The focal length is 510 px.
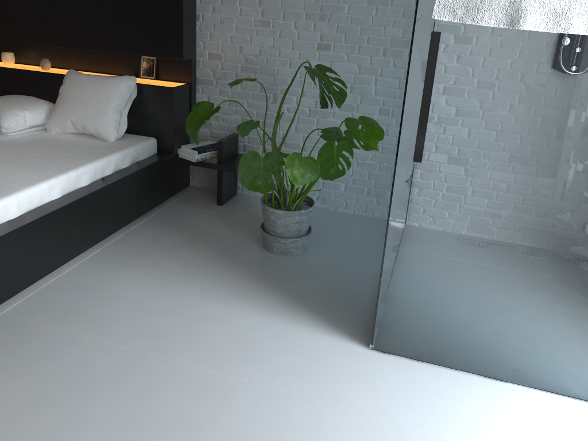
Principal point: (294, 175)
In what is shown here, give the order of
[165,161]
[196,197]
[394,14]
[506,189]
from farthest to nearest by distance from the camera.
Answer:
1. [196,197]
2. [165,161]
3. [394,14]
4. [506,189]

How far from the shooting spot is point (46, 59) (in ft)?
11.8

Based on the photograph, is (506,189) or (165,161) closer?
(506,189)

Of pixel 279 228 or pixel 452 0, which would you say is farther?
pixel 279 228

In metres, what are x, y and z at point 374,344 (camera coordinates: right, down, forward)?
(0.33, 0.69, 2.07)

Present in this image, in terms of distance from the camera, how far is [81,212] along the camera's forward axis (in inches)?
101

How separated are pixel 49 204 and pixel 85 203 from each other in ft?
0.60

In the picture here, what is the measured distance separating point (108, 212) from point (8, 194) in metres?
0.59

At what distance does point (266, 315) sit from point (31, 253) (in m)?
1.10

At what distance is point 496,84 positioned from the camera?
1650mm

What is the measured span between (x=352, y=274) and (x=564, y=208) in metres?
1.21

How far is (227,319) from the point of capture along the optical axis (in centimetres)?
222

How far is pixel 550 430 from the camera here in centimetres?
173

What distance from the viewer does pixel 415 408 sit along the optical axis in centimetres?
179

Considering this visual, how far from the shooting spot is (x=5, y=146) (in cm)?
294

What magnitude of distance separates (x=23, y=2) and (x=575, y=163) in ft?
11.7

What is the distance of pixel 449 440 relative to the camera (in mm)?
1667

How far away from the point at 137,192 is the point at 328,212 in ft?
4.09

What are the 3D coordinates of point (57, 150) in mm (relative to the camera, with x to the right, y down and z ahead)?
(-1375, -146, 2944)

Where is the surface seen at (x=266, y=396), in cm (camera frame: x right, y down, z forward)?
(-10, 79, 180)

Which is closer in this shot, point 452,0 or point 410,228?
point 452,0

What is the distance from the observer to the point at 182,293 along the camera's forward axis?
7.85 feet

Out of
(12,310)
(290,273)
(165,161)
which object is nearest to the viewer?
(12,310)
